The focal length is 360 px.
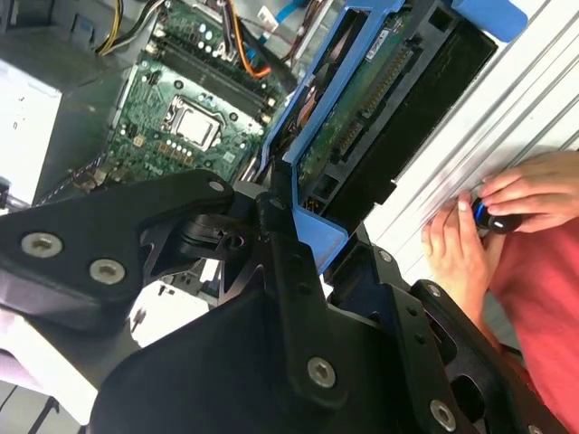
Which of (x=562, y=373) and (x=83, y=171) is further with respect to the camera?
(x=562, y=373)

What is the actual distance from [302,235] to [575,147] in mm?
528

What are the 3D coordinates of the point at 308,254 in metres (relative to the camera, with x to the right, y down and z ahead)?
(0.005, 0.011, 0.097)

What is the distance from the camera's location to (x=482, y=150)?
48.4cm

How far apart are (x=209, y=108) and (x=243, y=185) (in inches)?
13.70

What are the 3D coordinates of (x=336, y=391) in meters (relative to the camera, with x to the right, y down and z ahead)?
(0.009, 0.032, 0.064)

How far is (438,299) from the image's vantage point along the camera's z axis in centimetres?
11.7

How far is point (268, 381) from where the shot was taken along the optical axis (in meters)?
0.069

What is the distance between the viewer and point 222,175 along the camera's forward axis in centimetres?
49.3

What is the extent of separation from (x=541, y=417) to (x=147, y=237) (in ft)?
0.350

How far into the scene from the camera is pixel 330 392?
0.064 m

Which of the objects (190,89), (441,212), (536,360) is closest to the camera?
(190,89)

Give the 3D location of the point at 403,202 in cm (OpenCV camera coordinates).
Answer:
(17.0, -1.8, 53.0)

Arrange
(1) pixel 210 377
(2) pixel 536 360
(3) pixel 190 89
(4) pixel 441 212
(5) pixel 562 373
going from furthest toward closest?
(2) pixel 536 360 > (5) pixel 562 373 > (4) pixel 441 212 > (3) pixel 190 89 > (1) pixel 210 377

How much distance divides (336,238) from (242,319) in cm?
5.7

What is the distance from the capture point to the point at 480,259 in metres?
0.504

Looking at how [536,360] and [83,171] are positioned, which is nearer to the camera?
[83,171]

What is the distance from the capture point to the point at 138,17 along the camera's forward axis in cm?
40.2

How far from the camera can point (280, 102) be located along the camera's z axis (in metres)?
0.441

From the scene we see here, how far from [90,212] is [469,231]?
50.2cm

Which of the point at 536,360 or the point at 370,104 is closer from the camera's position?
the point at 370,104

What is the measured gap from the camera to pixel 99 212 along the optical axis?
81 millimetres

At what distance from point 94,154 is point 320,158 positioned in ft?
1.438
